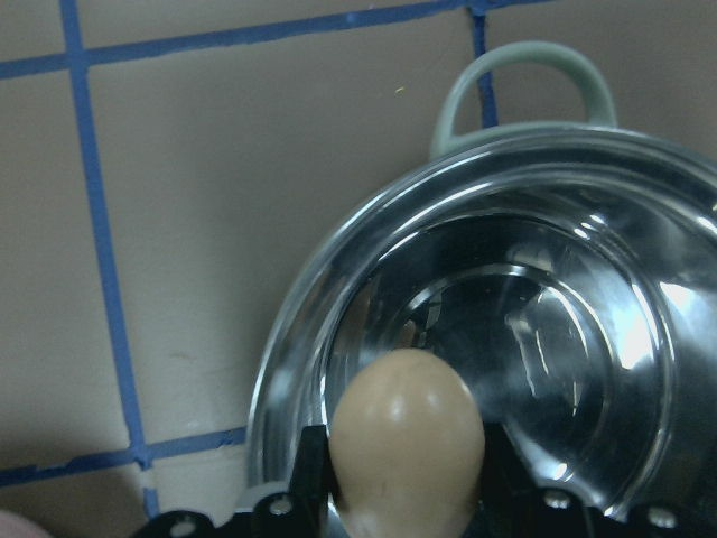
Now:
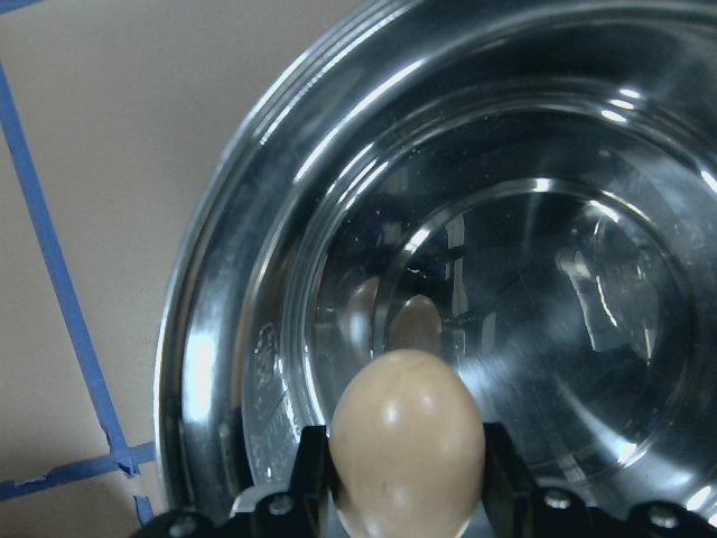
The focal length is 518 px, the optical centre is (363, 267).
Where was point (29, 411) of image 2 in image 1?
[62, 404]
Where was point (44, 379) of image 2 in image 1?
[81, 377]
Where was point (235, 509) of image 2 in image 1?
on the gripper
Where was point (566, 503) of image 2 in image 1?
on the gripper
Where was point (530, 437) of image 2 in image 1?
hidden
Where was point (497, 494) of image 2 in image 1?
on the gripper
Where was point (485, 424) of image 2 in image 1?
on the gripper
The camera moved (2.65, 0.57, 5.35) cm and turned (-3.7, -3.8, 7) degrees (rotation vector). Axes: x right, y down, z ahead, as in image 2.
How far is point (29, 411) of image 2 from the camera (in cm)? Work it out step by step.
In image 1: (62, 404)
Lens distortion: small
Without the rotation = (62, 404) rotated by (3.7, 3.8, -7) degrees = (126, 396)
Parallax in x = 126 - 29 = 97 px
Pixels from centre = 126 - 363 = -237 px
Depth = (focal length * move right - pixels from centre * move ahead) / parallax = (518 * 2.65 - (-237) * 5.35) / 97 = (1372.7 - (-1267.95)) / 97 = 2640.65 / 97 = 27.2 cm
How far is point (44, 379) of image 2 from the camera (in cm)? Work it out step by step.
In image 1: (81, 377)
Lens distortion: small
Without the rotation = (81, 377) rotated by (3.7, 3.8, -7) degrees = (140, 369)
Parallax in x = 140 - 44 = 96 px
Pixels from centre = 140 - 363 = -223 px
Depth = (focal length * move right - pixels from centre * move ahead) / parallax = (518 * 2.65 - (-223) * 5.35) / 96 = (1372.7 - (-1193.05)) / 96 = 2565.75 / 96 = 26.7 cm
